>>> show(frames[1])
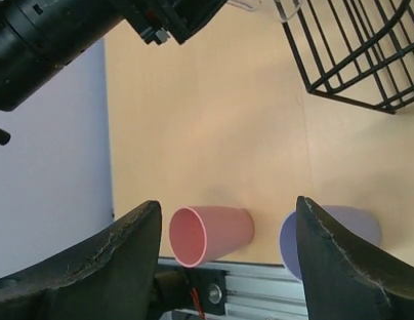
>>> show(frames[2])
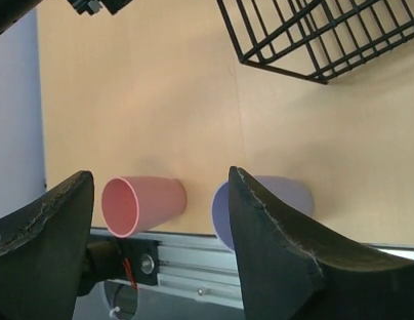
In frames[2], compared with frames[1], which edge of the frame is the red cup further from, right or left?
right
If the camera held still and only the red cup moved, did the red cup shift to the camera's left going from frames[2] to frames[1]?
no
